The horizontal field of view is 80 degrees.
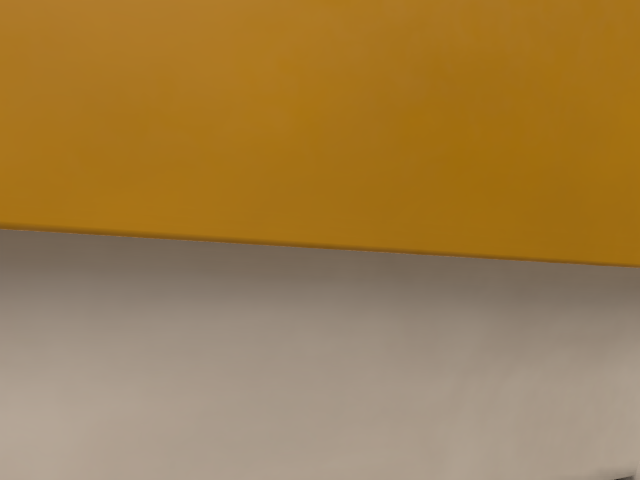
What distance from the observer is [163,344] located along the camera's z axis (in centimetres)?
42.7

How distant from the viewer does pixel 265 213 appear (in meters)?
0.342

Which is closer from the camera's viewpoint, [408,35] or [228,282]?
[408,35]

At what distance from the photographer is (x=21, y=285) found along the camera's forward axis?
1.223ft

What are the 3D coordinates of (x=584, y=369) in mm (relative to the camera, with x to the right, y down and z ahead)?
(457, 224, 661)

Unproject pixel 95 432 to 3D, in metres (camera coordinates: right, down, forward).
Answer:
(-0.248, 0.213, 0.423)

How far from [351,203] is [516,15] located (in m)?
0.252

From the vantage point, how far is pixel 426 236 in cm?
40.0

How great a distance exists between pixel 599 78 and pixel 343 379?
47.1cm

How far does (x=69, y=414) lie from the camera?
0.410m

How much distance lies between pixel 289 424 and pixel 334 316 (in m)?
0.155

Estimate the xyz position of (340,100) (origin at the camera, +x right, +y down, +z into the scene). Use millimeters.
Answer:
(18, -125, 343)

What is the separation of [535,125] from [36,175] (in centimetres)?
46.9

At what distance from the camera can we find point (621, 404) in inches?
28.10

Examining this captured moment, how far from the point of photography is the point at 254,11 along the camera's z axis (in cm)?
30.7

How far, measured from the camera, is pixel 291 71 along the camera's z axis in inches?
12.80

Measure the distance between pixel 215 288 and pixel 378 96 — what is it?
26.7cm

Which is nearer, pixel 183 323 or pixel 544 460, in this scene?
pixel 183 323

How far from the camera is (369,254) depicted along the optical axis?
0.485m

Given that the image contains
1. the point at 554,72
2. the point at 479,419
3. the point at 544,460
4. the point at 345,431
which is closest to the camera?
the point at 554,72

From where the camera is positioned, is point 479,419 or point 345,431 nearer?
point 345,431

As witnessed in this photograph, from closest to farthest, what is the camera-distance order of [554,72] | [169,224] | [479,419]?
[169,224] < [554,72] < [479,419]

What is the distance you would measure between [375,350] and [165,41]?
42.3 cm
